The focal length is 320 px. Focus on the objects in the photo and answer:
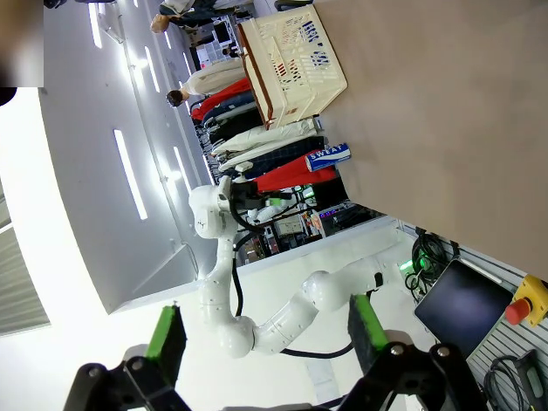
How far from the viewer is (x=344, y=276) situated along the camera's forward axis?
3.144 ft

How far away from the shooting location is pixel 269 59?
70.1cm

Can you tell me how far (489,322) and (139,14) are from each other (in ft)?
23.845

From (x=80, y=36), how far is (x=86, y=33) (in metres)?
0.211

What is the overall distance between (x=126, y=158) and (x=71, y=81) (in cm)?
116.4

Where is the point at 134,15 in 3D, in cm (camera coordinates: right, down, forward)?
(-280.7, -386.4, 506.8)

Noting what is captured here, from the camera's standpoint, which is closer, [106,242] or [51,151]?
[51,151]

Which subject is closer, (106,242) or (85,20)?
(106,242)

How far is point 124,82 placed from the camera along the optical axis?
12.815 feet

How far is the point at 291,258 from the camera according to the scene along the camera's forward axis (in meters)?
2.100

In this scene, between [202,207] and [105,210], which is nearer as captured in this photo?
[202,207]

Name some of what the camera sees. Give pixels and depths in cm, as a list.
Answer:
- basket (295, 51): 70.5 cm

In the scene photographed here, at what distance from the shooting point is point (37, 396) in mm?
2106

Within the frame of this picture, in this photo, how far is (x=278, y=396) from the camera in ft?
6.335

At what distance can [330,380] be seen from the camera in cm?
193.2

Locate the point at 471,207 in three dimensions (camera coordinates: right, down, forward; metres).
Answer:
(0.293, 0.002, 0.400)

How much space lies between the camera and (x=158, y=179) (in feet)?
14.449

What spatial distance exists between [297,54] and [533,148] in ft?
1.963
